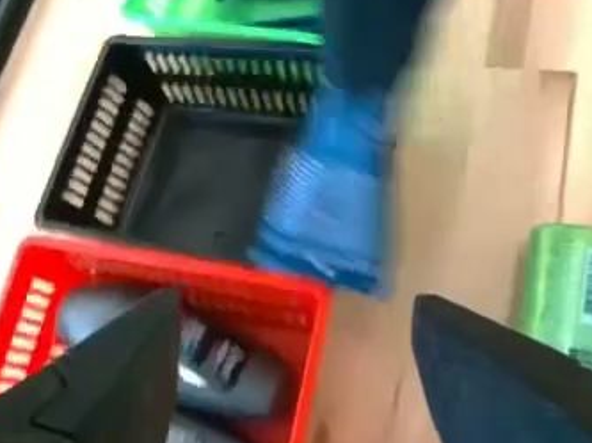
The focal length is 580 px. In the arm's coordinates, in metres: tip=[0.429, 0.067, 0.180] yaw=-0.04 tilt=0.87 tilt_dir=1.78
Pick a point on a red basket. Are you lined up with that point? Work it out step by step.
Red basket: pixel (285, 308)
Spot straight below the gripper: (376, 430)
Offset right in the image ≈ -0.031 m
Offset up in the image ≈ 0.046 m
Image right, in the arm's axes = (cos(yaw), sin(yaw)) = (cos(-0.04), sin(-0.04)) = (0.999, -0.040)
Image up, in the arm's axes = (-sin(yaw), cos(yaw)) = (0.040, 0.999)
Move = offset right * image right + offset up * image up = -0.031 * (0.999, -0.040) + 0.046 * (0.040, 0.999) = (-0.029, 0.047) m
Goal = tip + move = (0.429, 0.067) + (-0.029, 0.047) = (0.400, 0.114) m
Length of the move = sqrt((-0.029)^2 + 0.047^2) = 0.055 m
Lined up (within 0.02 m)? 0.055 >= 0.02, so no
